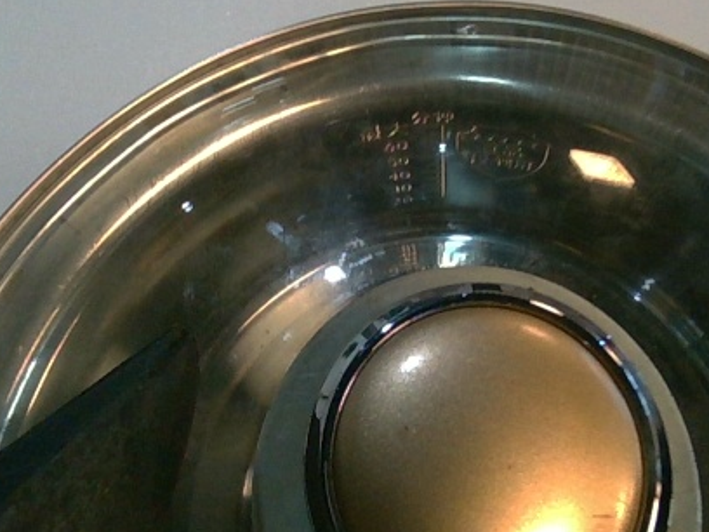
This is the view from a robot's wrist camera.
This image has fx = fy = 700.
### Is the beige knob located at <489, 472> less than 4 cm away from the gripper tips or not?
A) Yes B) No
A

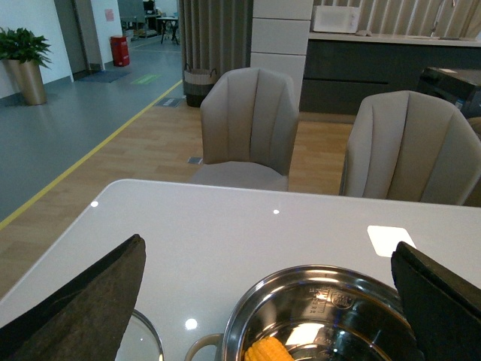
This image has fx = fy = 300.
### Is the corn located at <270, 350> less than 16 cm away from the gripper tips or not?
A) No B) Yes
A

